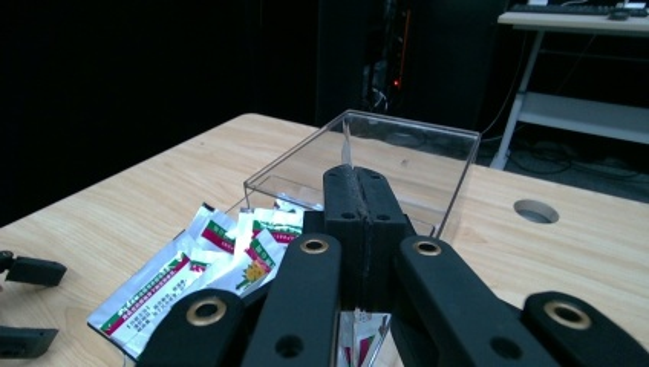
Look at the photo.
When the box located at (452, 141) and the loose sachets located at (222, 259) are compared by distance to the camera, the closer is the loose sachets.
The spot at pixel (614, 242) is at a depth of 363 mm.
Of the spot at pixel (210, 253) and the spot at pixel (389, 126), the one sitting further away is the spot at pixel (389, 126).
